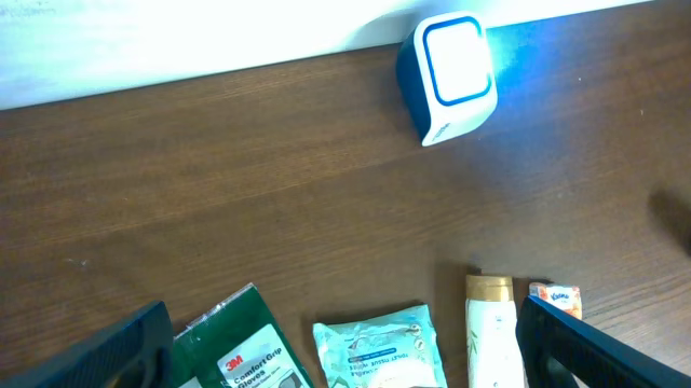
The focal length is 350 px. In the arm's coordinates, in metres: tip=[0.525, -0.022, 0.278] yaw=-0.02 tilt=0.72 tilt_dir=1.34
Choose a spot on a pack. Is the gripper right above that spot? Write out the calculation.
Pack: at (378, 351)
Going straight down, the gripper lands at: (295, 289)
Error right in the picture ≈ 0.081 m
Error up in the picture ≈ -0.057 m
Picture right, in the arm's axes = (cos(yaw), sin(yaw)) = (cos(-0.02), sin(-0.02)) = (1.000, -0.020)
Picture up, in the arm's axes = (-sin(yaw), cos(yaw)) = (0.020, 1.000)
Move = error right × picture right + error up × picture up = 0.081 × (1.000, -0.020) + (-0.057) × (0.020, 1.000) = (0.080, -0.059) m
Goal = tip + move = (0.525, -0.022) + (0.080, -0.059) = (0.605, -0.081) m
Distance to move = √(0.080² + (-0.059)²) = 0.099 m
Lined up (within 0.02 m)? 0.099 ≥ 0.02, so no
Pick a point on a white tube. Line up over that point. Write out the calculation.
White tube: at (495, 361)
Going straight down, the gripper lands at: (295, 289)
Error right in the picture ≈ 0.203 m
Error up in the picture ≈ -0.070 m
Picture right, in the arm's axes = (cos(yaw), sin(yaw)) = (cos(-0.02), sin(-0.02)) = (1.000, -0.020)
Picture up, in the arm's axes = (-sin(yaw), cos(yaw)) = (0.020, 1.000)
Move = error right × picture right + error up × picture up = 0.203 × (1.000, -0.020) + (-0.070) × (0.020, 1.000) = (0.202, -0.074) m
Goal = tip + move = (0.525, -0.022) + (0.202, -0.074) = (0.727, -0.096) m
Distance to move = √(0.202² + (-0.074)²) = 0.215 m
Lined up before the move (within 0.02 m)? 0.215 ≥ 0.02, so no
